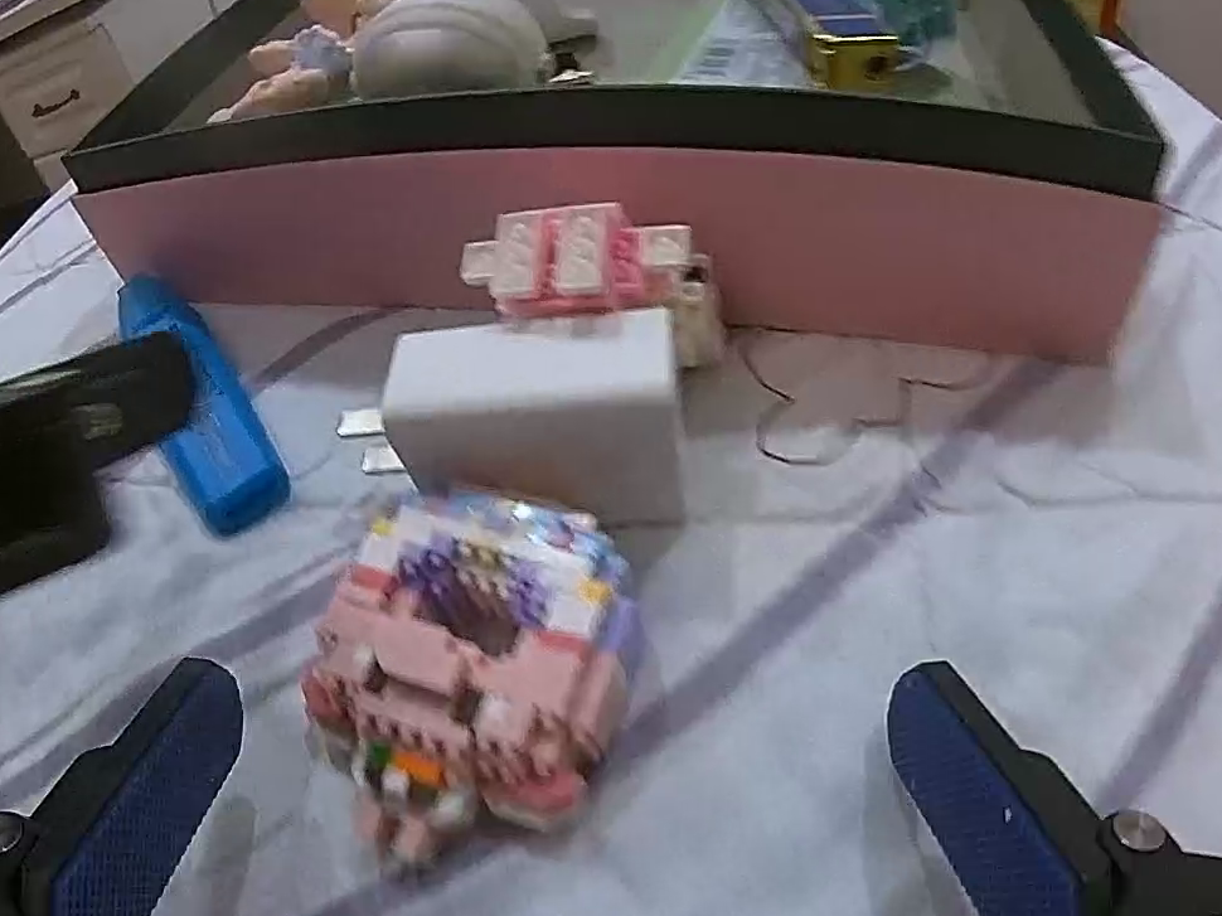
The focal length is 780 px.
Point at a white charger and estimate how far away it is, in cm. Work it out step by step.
Pixel: (538, 412)
Endpoints: (389, 442), (683, 413)
Apparent size = sqrt((683 - 389)**2 + (442 - 413)**2) = 295 px
True size ~ 5.0 cm
Depth = focal length * true size / apparent size = 780 * 5.0 / 295 = 13.2 cm
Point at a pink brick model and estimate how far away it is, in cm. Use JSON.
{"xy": [475, 670], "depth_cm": 11.1}
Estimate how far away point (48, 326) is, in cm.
22.2
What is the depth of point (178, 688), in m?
0.097
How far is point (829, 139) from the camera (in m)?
0.129
